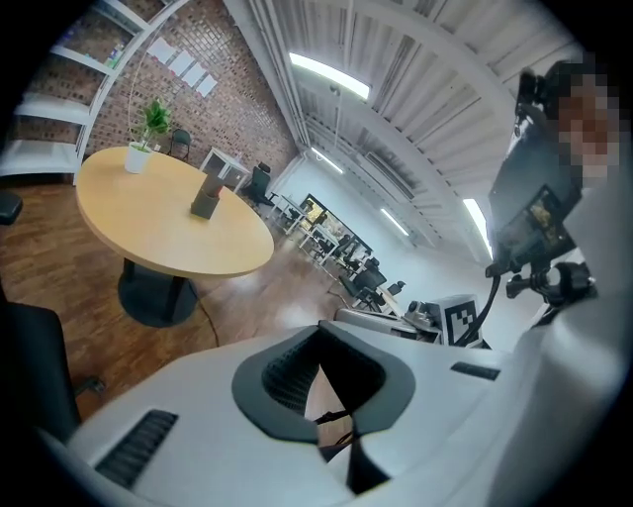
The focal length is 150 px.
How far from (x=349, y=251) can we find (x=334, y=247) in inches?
54.61

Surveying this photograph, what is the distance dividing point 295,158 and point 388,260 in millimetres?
4769

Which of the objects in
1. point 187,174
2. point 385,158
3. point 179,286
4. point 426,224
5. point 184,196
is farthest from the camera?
point 426,224

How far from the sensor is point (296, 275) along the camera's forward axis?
243.5 centimetres

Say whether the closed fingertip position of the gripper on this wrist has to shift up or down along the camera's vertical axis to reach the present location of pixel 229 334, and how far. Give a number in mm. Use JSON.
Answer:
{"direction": "down", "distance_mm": 526}

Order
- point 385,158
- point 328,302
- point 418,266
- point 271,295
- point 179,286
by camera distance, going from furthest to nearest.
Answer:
point 418,266 → point 385,158 → point 328,302 → point 271,295 → point 179,286

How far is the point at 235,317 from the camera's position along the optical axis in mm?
1034

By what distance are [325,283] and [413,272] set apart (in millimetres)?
2853

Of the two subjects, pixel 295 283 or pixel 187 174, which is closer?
pixel 187 174

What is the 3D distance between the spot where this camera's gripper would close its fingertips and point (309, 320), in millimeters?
1764

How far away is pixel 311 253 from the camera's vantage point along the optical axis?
4.357 metres

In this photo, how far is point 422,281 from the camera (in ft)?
11.809

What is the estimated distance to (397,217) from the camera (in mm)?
4394

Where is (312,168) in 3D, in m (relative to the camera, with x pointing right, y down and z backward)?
(-0.174, -2.785, -4.607)

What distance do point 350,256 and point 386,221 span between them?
5.461 feet

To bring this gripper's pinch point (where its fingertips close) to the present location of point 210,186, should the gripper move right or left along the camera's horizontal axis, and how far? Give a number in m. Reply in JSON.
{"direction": "left", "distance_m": 0.425}

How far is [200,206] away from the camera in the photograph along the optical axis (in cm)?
46.5

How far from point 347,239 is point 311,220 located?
136.9 centimetres

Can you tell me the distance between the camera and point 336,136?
2.725 m

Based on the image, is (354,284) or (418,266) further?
(418,266)

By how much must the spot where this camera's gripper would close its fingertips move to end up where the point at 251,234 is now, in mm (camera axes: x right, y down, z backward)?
(-339, -143, -604)

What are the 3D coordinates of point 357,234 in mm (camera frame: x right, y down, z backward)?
(1311, -580, -4735)

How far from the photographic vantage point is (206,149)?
1.949m

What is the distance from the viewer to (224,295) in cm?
111.7

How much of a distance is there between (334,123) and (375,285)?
3560 mm

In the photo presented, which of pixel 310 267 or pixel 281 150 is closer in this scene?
pixel 310 267

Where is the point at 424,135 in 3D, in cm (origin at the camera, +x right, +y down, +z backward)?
(150.6, -163.9, -149.2)
